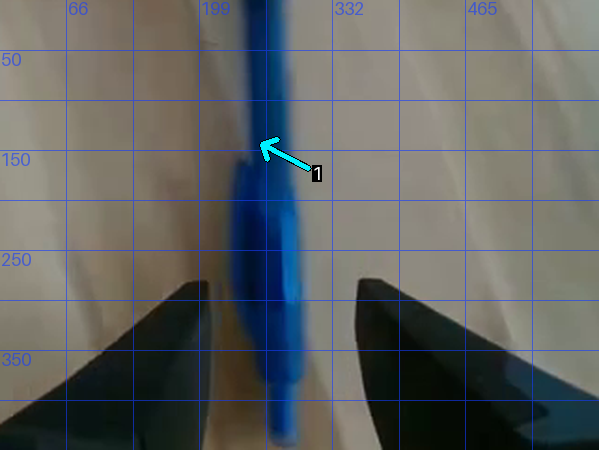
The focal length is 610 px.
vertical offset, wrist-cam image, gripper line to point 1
21 mm up.
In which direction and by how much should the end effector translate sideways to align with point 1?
4 mm left.
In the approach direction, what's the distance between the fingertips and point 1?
32 mm.
